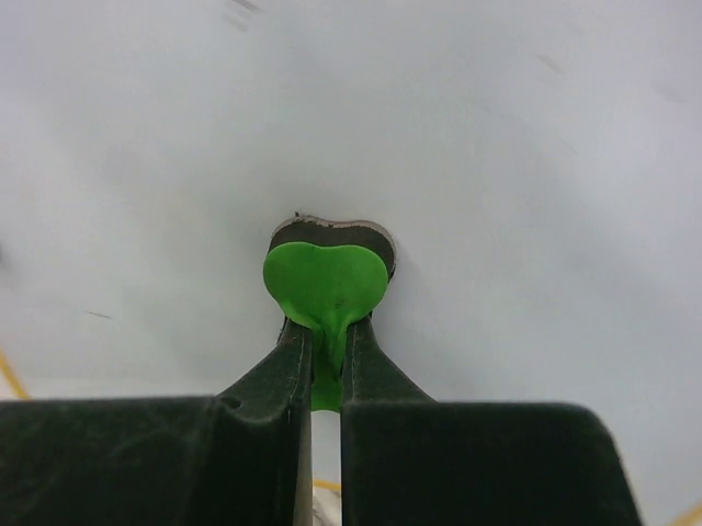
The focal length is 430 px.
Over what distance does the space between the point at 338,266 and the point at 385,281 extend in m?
0.013

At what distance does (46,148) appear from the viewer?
4.81 inches

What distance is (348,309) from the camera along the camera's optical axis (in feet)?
0.391

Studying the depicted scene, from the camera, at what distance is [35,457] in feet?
0.098

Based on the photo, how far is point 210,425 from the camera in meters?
0.034

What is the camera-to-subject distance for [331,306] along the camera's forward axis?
0.119m

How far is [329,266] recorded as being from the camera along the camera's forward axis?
4.56 inches

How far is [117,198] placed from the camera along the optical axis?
12.8 centimetres

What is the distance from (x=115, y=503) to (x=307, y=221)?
100 mm

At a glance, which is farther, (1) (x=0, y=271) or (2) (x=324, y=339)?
(1) (x=0, y=271)

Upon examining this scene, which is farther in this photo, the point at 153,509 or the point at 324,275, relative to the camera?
the point at 324,275

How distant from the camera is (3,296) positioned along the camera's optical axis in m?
0.170

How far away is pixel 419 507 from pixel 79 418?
25 mm

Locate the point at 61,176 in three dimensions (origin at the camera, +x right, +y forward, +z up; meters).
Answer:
(-0.087, 0.127, 0.026)

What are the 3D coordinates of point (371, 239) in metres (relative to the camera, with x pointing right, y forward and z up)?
(0.005, 0.122, 0.007)

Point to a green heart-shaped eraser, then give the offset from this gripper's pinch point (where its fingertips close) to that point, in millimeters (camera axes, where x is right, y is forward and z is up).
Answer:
(326,279), offset (-1, -32, 16)

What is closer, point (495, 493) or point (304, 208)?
point (495, 493)

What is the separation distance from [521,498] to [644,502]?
17.2 cm
